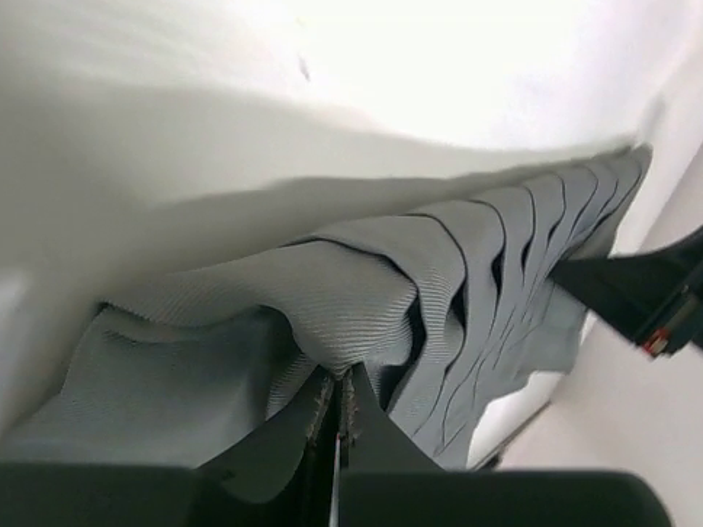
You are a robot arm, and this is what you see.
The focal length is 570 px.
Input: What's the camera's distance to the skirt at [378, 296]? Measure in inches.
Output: 6.0in
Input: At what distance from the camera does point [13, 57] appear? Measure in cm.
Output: 9.6cm
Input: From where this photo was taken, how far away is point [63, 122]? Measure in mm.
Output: 107mm
